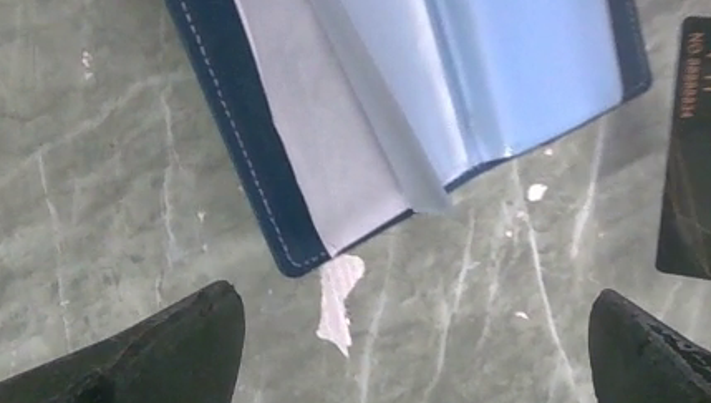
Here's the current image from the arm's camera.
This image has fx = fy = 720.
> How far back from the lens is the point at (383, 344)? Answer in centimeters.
Approx. 24.2 centimetres
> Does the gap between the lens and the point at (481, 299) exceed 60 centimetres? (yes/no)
No
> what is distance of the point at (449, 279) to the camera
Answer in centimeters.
Approx. 24.8 centimetres
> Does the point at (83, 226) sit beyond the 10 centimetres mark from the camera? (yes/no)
Yes
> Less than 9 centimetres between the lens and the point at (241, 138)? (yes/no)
No
